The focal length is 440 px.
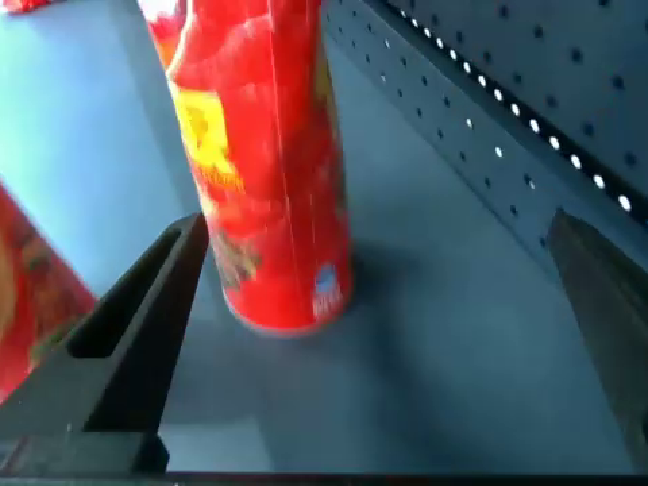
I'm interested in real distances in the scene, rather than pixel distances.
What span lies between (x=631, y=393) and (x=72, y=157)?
0.302 meters

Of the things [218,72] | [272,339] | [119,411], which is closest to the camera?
[119,411]

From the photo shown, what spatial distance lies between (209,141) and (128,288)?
0.071 m

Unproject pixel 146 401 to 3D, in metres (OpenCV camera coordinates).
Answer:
(-0.035, 0.031, 0.088)

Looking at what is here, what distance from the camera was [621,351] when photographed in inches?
3.33

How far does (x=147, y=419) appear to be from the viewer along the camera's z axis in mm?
87

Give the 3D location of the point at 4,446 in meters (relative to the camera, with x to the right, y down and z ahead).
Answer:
(-0.046, 0.029, 0.065)

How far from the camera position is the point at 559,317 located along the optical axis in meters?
0.218

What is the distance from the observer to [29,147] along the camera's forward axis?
0.932 ft

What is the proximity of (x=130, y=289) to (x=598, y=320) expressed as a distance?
0.101 m

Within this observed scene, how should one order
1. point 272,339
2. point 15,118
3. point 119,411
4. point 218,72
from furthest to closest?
1. point 15,118
2. point 272,339
3. point 218,72
4. point 119,411

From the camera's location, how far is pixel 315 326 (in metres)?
0.212

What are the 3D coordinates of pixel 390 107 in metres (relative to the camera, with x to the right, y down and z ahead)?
(0.048, -0.096, 0.309)

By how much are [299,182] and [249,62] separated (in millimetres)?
46

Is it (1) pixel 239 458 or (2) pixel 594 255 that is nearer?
(2) pixel 594 255

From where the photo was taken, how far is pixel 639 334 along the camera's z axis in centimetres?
7.9

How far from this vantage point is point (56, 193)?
0.261 meters

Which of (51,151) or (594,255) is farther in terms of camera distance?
(51,151)

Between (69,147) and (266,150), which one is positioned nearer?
(266,150)

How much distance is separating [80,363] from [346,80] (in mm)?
300

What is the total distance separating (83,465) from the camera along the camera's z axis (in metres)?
0.062

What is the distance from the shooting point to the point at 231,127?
14.5cm

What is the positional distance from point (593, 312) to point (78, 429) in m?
0.101
